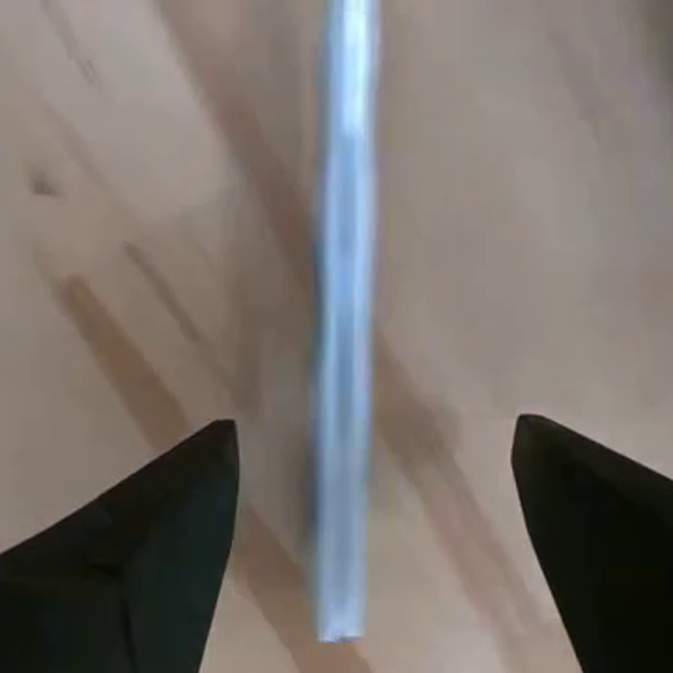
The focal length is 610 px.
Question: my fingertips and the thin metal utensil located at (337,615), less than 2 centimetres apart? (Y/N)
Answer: N.

